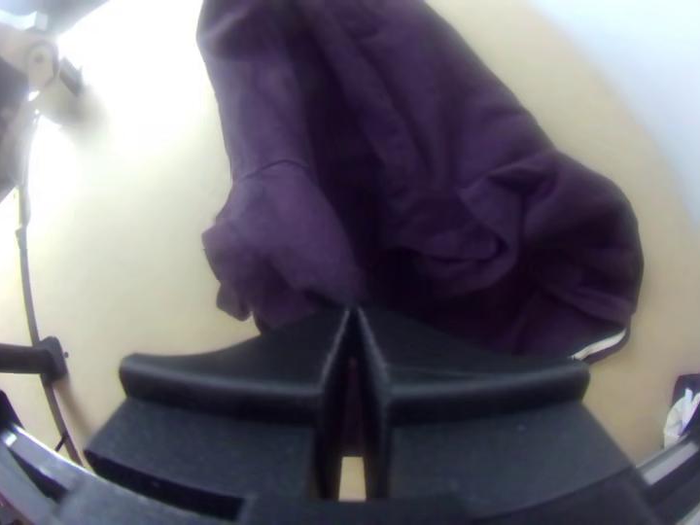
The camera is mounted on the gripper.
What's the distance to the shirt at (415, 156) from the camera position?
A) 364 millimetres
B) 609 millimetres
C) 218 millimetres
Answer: C
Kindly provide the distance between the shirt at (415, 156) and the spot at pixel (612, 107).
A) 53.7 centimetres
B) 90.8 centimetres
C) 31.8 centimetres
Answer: C
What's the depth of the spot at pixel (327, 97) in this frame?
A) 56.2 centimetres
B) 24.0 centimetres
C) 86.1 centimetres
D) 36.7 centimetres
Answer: B
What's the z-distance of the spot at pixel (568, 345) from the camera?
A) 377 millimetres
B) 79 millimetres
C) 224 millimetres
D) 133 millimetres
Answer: C
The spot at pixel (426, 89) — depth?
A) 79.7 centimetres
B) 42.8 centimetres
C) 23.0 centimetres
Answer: C
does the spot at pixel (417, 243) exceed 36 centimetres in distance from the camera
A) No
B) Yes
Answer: A
